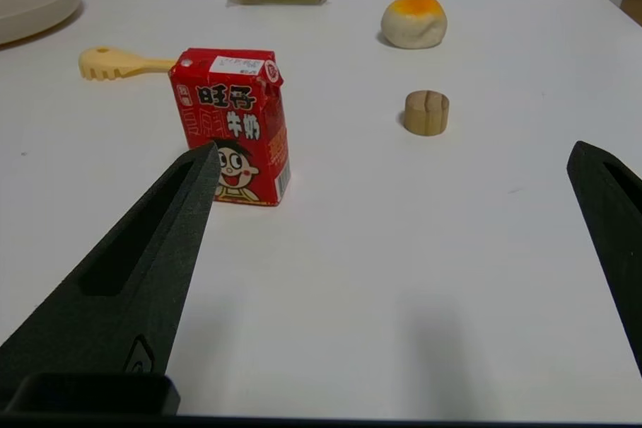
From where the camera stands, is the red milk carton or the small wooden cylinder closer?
the red milk carton
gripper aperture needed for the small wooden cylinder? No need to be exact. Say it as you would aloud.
three centimetres
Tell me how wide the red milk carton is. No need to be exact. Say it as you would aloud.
five centimetres
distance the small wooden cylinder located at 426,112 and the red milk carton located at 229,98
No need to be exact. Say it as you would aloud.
fifteen centimetres
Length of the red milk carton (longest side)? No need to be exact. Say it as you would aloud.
nine centimetres
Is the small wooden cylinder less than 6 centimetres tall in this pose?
yes
